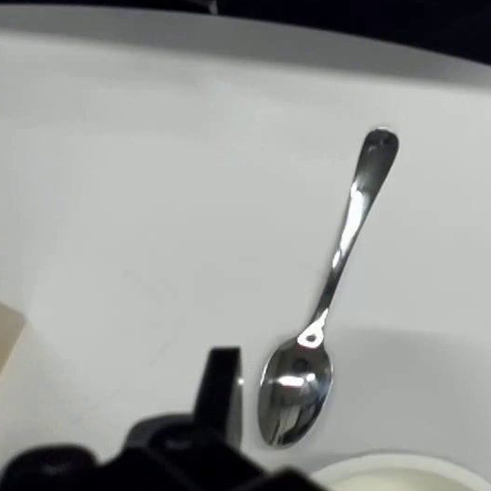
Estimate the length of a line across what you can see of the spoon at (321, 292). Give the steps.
Actual size ~ 17.6 cm
Edge pixels: (277, 447), (366, 135)
Size in the image = sqrt((366 - 277)**2 + (447 - 135)**2) = 324 px
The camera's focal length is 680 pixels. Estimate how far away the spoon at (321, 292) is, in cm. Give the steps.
Distance = focal length * actual size / size in the image = 680 * 17.6 / 324 = 36.9 cm
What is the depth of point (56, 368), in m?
0.369
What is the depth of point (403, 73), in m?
0.362
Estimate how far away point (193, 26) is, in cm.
35.7
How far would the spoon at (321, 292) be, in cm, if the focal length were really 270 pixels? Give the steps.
Distance = focal length * actual size / size in the image = 270 * 17.6 / 324 = 14.7 cm
